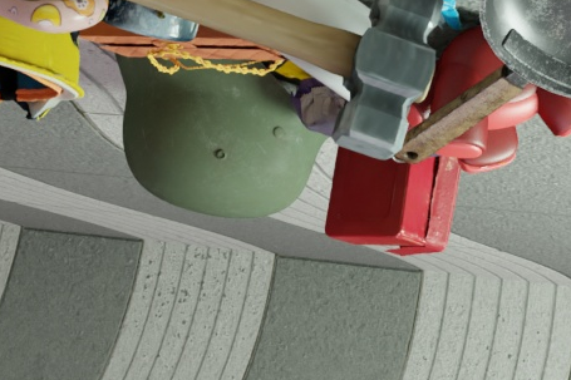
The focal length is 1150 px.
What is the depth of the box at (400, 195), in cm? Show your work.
Edge pixels: (329, 201), (456, 201)
Real size ≈ 14.4 cm
Size in pixels = 456 - 329 = 127 px
Depth = focal length * real size / size in pixels = 1150 * 14.4 / 127 = 130.4 cm
